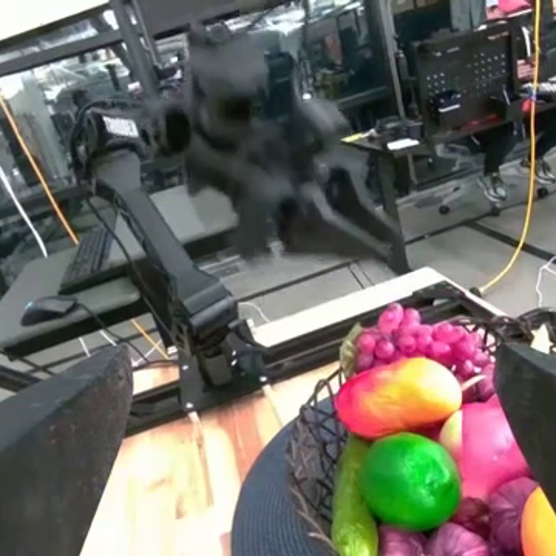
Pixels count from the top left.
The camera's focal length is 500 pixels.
Query: is the gripper right of the green round fruit
Result: No.
Query: How does the arm need to move the fingertips, in the gripper frame, to reach the orange at x=544, y=533? Reply in plain English.
Result: Along the gripper's own axes, the orange at x=544, y=533 is offset from the fingertips by 14.5 centimetres right, 18.3 centimetres down and 12.0 centimetres forward.
Query: how to center the jaws on the cucumber at x=354, y=527? left or right, up or down, how much
Reply in plain English.
Result: Aiming the tool tip at the cucumber at x=354, y=527 without moving forward requires 4.7 centimetres right and 24.0 centimetres down.
Query: How far is the fingertip position from the basket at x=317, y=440? Reply in plain English.
Result: Straight-line range from the fingertips to the basket: 37.7 centimetres.
Query: What is the projected distance from the fingertips to the cucumber at x=354, y=527 along the approach direction? Reply in plain English.
Result: Along the gripper's pointing direction, the cucumber at x=354, y=527 lies ahead of the fingertips by 17.7 centimetres.
